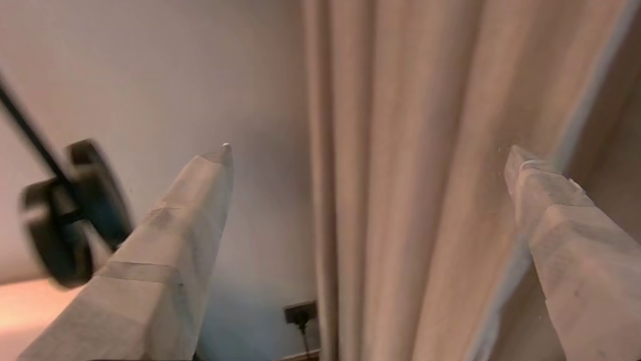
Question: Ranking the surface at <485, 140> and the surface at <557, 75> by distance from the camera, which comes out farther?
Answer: the surface at <485, 140>

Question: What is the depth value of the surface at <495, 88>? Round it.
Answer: 24 centimetres

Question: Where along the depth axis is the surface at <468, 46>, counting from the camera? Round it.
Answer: 25 centimetres

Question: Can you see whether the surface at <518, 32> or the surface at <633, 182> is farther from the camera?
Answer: the surface at <633, 182>

